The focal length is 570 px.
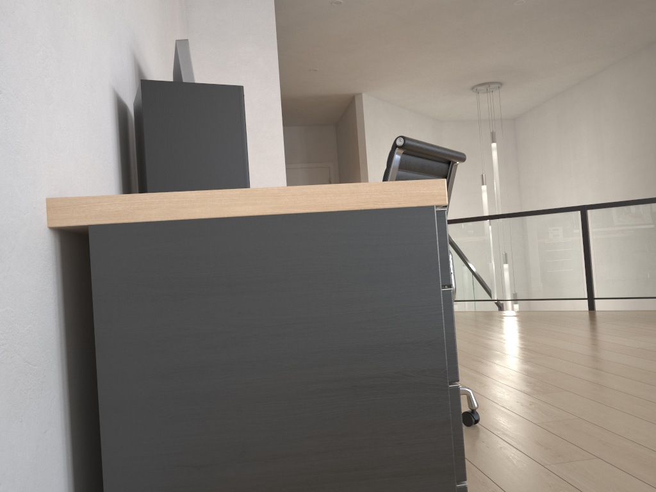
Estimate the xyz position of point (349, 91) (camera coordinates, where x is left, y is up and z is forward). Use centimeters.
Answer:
(-26, 190, 699)

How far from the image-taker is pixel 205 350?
0.83m

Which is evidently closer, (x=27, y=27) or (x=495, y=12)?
(x=27, y=27)

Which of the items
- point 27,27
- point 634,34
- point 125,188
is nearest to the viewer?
point 27,27

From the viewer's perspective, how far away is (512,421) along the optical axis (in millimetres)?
2089

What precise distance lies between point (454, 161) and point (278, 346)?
135cm

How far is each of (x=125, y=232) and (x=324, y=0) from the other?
417 centimetres

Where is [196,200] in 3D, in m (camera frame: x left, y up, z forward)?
(0.19, 0.07, 0.84)

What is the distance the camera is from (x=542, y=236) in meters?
5.64

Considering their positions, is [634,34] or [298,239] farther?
[634,34]

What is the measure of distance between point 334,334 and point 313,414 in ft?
0.40

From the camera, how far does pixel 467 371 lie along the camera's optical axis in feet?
9.85

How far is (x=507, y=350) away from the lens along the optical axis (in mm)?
3572

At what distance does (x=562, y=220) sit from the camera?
553 cm

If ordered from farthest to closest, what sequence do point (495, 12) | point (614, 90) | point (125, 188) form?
point (614, 90) > point (495, 12) > point (125, 188)

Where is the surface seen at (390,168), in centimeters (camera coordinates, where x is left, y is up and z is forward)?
(-19, 23, 171)

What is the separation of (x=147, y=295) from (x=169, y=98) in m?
0.65

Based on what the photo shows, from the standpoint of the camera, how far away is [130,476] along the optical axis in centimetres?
81

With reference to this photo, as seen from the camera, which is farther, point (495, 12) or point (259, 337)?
point (495, 12)

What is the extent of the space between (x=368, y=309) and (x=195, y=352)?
0.27 meters

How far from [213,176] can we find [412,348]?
27.6 inches

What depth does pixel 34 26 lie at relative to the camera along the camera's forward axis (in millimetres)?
805

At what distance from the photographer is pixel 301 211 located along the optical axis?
86cm
